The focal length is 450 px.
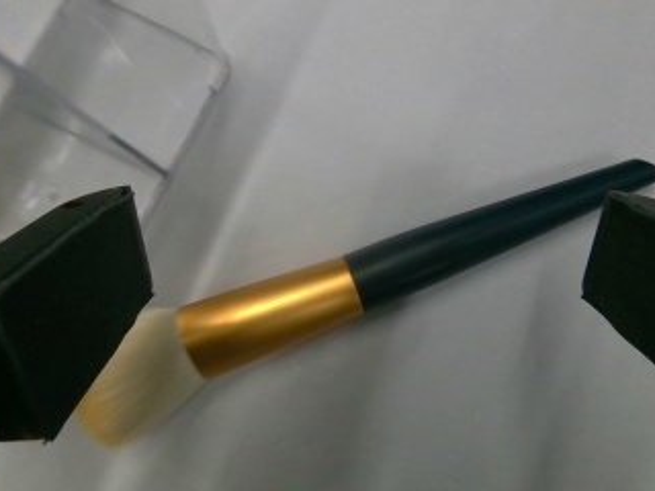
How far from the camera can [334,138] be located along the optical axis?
0.138 m

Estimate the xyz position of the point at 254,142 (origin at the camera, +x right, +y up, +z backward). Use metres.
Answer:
(-0.022, 0.032, -0.138)

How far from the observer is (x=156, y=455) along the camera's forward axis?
0.424 ft

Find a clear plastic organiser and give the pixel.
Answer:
(62,113)

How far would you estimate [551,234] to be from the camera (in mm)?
133

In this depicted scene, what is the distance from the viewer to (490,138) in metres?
0.137

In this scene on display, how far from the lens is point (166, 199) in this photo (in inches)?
5.39

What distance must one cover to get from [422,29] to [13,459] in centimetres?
17.8

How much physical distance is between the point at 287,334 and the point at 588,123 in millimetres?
113

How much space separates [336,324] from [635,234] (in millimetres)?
73

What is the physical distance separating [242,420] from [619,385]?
112mm

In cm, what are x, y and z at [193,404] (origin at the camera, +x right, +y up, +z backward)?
(-3.9, -4.6, -13.1)

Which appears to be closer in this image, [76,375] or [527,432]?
[76,375]

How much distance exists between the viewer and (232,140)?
0.138 metres

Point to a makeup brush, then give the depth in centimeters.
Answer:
[338, 297], 11.8 centimeters

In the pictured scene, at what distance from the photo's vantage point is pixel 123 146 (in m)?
0.122

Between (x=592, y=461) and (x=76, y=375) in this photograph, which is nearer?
(x=76, y=375)

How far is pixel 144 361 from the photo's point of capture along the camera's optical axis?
0.369 feet
